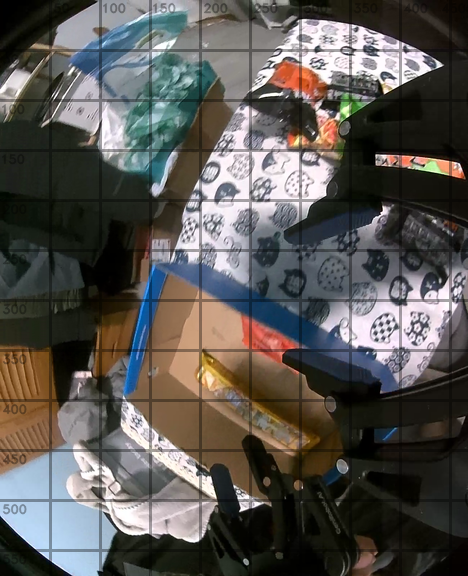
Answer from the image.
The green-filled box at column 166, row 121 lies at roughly 28.6 cm from the camera.
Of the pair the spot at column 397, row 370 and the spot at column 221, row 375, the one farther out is the spot at column 221, row 375.
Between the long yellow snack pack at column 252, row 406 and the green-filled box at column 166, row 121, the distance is 48.4 cm.
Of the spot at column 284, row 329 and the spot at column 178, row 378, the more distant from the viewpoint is the spot at column 178, row 378.
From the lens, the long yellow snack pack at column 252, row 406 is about 28.9 cm away.
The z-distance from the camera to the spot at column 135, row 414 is 44.6 cm.
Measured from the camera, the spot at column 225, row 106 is 44.5 cm away.
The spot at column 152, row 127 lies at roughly 29.6 cm from the camera.
